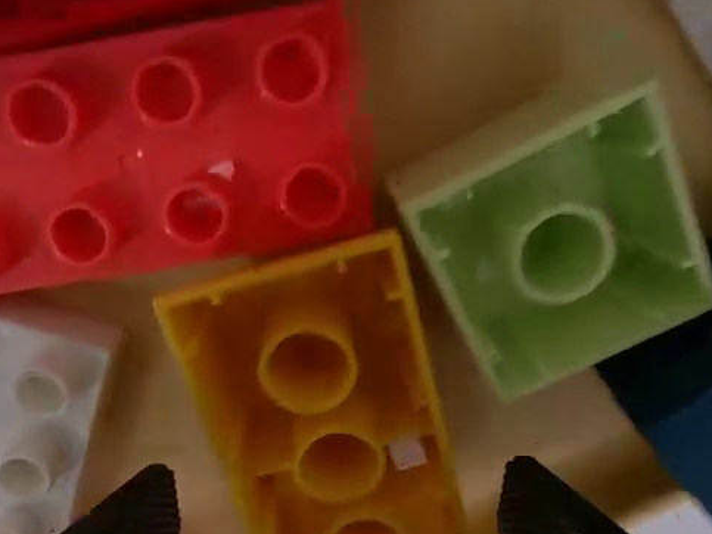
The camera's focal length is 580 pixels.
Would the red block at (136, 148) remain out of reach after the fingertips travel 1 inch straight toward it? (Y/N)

Y

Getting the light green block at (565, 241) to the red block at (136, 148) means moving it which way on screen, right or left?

left

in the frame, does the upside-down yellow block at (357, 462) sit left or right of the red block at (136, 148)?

right

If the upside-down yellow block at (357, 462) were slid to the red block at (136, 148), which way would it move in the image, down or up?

up

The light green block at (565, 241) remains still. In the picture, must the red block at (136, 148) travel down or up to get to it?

down

